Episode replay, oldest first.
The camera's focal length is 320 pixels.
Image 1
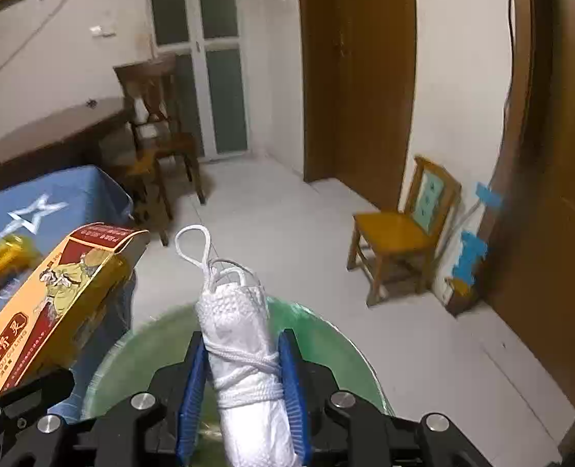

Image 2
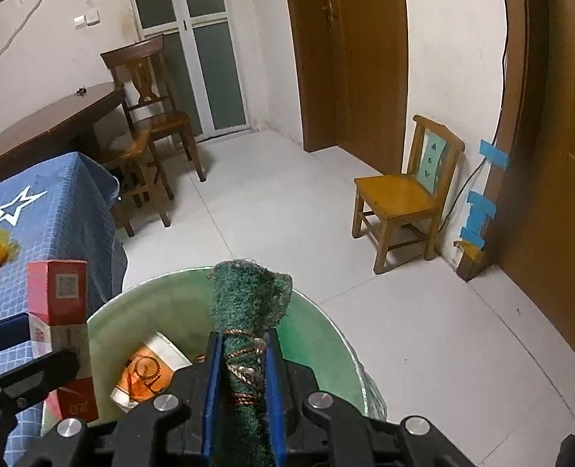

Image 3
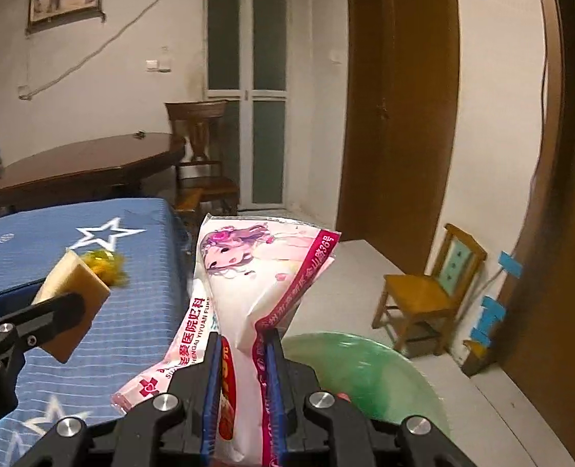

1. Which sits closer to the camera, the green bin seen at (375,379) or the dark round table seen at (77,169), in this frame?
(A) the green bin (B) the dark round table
A
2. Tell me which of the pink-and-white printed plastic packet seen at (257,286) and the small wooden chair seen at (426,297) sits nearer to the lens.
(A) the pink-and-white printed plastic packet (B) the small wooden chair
A
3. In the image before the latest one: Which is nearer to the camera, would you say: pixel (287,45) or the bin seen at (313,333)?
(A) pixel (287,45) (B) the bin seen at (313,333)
B
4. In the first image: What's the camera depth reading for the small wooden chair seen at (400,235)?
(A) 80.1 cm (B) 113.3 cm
B
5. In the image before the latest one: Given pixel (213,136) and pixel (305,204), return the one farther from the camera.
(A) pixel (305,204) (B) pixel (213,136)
B
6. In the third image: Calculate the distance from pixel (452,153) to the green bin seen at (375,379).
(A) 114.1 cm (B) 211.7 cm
A
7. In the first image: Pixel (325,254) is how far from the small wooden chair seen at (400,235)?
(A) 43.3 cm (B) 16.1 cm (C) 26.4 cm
A
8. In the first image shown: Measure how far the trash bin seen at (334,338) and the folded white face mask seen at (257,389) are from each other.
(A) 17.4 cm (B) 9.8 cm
A
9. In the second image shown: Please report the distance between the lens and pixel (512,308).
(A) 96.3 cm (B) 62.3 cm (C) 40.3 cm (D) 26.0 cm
A
